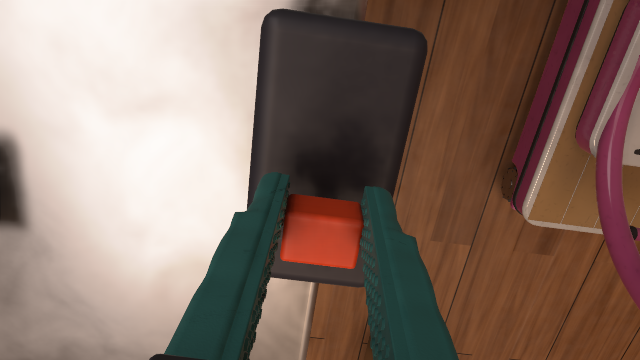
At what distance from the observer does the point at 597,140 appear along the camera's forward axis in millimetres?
886

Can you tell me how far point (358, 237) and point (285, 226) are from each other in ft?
0.091

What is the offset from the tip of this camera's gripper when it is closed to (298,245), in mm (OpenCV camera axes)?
(-10, 17, -17)

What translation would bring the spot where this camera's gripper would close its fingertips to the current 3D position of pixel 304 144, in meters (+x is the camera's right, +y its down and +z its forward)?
(-0.009, -0.023, 0.007)

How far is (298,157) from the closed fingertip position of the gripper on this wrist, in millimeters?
23

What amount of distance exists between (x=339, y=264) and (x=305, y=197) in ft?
0.096

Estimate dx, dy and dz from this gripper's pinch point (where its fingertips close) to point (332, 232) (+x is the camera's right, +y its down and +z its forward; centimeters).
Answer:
(0.3, 1.2, -1.9)

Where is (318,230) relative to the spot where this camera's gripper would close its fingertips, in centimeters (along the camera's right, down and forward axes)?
(-0.3, 1.1, -1.9)

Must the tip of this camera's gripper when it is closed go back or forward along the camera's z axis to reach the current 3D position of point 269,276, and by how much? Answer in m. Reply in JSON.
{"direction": "back", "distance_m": 0.050}

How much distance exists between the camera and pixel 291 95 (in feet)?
0.548

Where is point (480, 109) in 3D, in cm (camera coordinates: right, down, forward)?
(45.5, -20.0, 113.1)

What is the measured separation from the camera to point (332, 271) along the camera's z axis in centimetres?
20.2

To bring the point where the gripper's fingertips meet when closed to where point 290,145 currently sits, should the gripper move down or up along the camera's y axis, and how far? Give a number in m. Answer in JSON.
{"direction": "up", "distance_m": 0.023}

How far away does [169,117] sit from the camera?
0.674ft

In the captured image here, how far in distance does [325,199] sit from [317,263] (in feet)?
0.083

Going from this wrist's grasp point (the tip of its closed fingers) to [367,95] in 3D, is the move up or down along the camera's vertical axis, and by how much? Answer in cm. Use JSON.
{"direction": "up", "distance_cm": 4.3}

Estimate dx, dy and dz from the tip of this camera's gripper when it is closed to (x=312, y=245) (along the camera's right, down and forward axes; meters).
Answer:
(-0.005, 0.017, -0.017)

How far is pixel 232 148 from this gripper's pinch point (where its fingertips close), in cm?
7.0

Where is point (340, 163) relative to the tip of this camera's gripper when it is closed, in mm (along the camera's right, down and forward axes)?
(7, -15, 11)

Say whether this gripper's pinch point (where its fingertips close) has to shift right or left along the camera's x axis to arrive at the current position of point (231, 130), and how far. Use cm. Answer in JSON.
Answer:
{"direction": "left", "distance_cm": 4.8}
